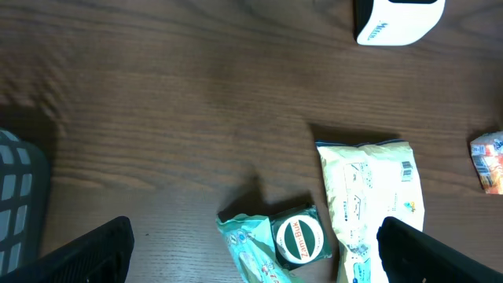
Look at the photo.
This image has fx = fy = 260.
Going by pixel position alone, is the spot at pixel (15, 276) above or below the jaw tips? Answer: Below
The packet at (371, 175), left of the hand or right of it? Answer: Right
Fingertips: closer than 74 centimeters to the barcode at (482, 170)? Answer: Yes
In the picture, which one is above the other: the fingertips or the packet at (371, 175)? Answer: The packet at (371, 175)
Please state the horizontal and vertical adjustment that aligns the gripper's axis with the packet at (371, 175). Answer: 12.8 centimeters right, 8.2 centimeters down
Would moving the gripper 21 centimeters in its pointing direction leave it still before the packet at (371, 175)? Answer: No
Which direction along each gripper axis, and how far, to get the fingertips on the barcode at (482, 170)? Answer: 31.1 centimeters right, 11.2 centimeters down, 22.0 centimeters forward
